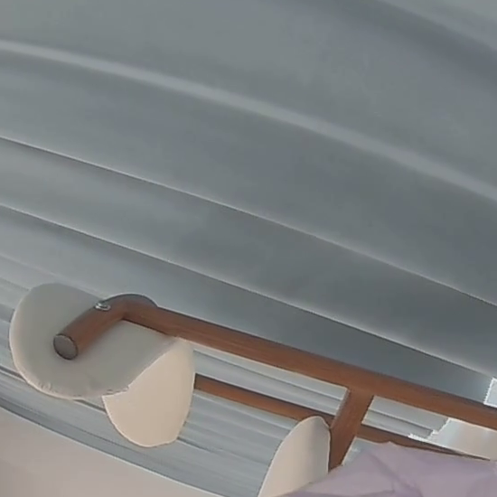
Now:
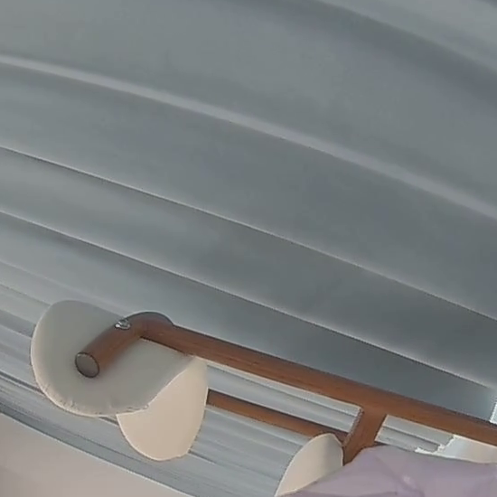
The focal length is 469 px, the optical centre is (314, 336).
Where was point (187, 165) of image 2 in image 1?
[170, 146]
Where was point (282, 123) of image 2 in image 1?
[264, 99]
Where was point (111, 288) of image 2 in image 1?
[96, 274]
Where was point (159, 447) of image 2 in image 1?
[147, 433]
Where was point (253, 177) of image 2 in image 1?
[237, 157]
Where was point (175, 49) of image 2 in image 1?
[155, 26]
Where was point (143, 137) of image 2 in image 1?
[125, 119]
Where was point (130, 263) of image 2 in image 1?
[116, 248]
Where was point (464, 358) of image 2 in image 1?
[455, 341]
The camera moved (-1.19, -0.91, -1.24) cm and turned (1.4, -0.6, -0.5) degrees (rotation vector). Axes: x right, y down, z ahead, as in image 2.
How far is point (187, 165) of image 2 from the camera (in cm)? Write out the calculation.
Match in image 1: (170, 146)
Lens distortion: too large to triangulate
Estimated depth ~ 63.9 cm
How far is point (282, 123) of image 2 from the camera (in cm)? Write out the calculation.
Match in image 1: (264, 99)
Lens distortion: too large to triangulate
Estimated depth ~ 49.6 cm
